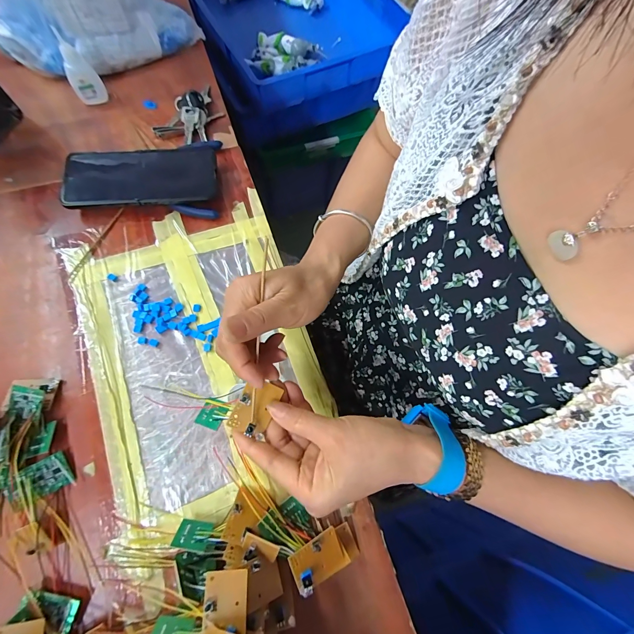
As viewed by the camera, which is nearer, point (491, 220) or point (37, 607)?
point (491, 220)

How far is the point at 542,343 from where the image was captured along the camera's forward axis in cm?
18.0

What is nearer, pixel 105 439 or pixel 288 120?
pixel 105 439

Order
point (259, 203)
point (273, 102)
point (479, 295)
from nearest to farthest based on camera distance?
point (479, 295) < point (259, 203) < point (273, 102)

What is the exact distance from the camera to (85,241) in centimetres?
37.9

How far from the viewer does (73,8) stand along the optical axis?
0.414m

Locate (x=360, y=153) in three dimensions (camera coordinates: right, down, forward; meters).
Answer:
(0.049, -0.184, 0.355)

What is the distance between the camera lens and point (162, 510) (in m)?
0.291

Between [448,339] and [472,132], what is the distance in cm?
13.2

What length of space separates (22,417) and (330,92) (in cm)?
90.4

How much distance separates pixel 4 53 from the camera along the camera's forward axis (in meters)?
0.468

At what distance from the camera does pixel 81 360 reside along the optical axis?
33.1cm

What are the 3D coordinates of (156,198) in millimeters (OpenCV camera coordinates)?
(-190, -141, 376)

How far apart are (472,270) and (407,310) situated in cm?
6.3

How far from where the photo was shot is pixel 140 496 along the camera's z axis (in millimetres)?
294

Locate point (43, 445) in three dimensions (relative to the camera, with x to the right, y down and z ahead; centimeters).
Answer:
(-25.5, 12.0, 29.4)

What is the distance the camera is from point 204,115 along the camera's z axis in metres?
0.437

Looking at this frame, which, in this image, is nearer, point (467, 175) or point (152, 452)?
point (467, 175)

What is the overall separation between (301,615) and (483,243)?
330 mm

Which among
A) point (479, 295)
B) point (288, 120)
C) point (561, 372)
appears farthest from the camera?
point (288, 120)

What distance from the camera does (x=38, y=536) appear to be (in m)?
0.270

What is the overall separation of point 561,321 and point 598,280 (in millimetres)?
27

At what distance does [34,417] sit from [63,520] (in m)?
0.098
